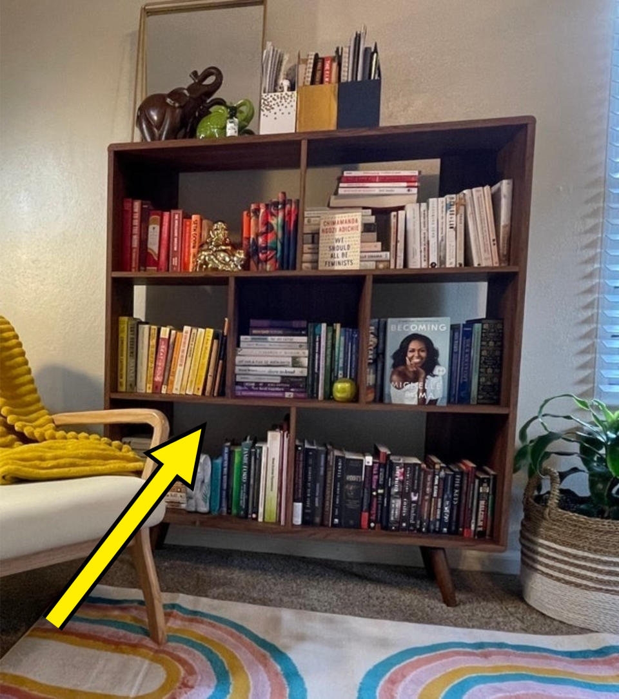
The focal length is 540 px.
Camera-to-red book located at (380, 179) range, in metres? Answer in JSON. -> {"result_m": 1.51}
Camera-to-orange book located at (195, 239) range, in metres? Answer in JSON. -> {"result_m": 1.60}
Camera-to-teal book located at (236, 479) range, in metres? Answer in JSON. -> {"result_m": 1.57}
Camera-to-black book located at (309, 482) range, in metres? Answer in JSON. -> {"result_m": 1.54}
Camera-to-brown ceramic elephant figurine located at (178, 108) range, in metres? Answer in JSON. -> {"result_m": 1.57}
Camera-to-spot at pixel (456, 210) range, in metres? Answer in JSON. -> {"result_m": 1.45}
